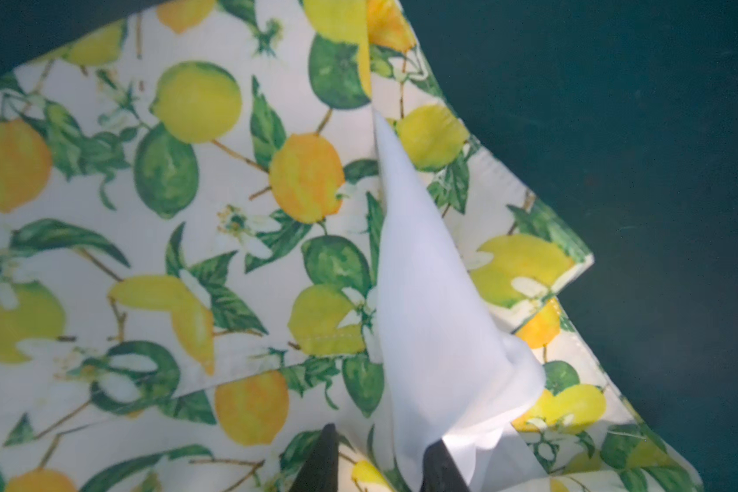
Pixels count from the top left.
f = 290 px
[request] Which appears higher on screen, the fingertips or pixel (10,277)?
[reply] pixel (10,277)
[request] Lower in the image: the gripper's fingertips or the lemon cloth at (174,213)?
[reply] the gripper's fingertips
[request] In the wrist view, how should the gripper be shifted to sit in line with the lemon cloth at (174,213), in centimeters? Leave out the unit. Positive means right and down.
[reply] (-6.6, -5.6)
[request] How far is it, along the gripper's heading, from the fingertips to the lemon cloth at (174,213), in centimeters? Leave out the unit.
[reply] 3.1
